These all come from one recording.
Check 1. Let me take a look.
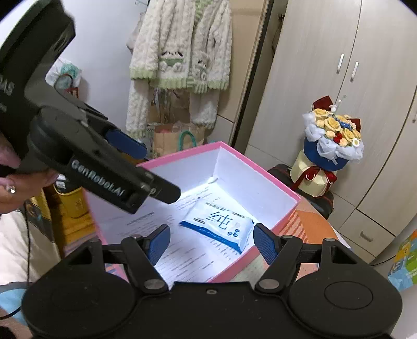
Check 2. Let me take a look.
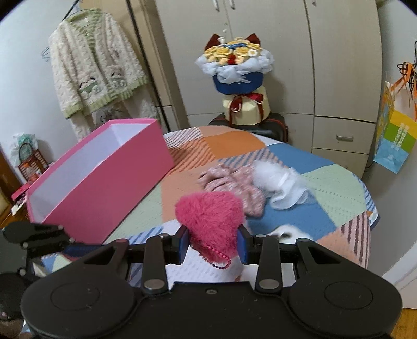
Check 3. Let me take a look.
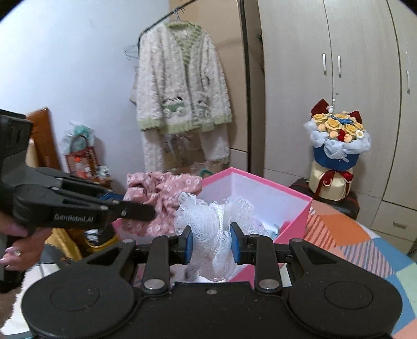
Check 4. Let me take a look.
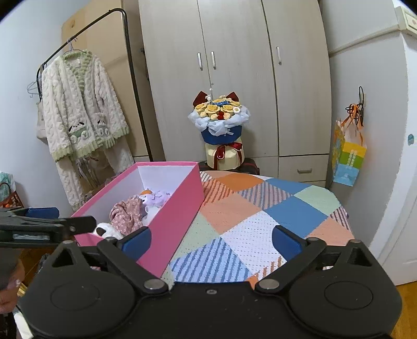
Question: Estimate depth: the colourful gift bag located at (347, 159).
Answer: 62.8 cm

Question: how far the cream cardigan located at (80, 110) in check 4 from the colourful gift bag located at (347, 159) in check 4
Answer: 132.4 cm

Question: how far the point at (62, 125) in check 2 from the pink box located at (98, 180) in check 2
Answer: 147.8 cm

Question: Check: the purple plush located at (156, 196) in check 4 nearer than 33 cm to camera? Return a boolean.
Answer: false

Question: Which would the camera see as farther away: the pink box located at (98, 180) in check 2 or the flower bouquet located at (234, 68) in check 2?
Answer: the flower bouquet

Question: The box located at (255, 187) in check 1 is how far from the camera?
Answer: 36.9 cm

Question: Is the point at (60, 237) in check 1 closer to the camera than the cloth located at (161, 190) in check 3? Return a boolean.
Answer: false

